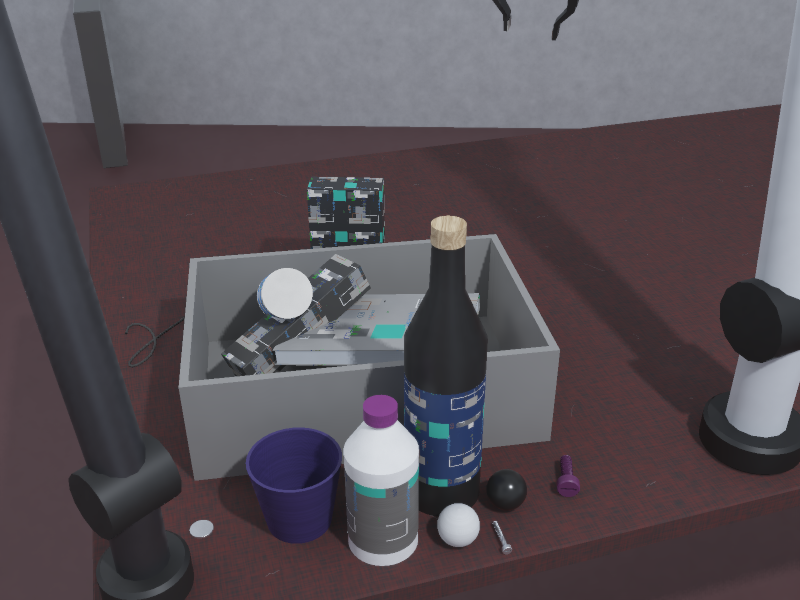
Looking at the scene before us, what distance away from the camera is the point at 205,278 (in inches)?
42.16

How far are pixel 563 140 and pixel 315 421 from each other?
3.309ft

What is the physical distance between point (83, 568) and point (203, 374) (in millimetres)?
1122

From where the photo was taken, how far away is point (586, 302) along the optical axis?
1200mm

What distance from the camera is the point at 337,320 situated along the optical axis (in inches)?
39.68

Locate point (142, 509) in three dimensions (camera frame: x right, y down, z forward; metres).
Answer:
(-0.207, 0.169, 0.708)

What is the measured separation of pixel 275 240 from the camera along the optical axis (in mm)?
1360

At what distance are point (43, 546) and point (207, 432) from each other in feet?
4.286

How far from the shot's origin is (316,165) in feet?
5.286

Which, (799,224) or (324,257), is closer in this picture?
(799,224)

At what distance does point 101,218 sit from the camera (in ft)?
4.690

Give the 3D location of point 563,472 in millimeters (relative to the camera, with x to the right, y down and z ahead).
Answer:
(166, 175, 894)

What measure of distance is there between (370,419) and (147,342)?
0.483 metres

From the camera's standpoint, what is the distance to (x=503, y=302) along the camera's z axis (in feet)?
3.516

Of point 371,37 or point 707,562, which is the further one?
point 371,37

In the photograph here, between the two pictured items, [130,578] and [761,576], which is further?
[761,576]

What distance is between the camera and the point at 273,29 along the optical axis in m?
3.976
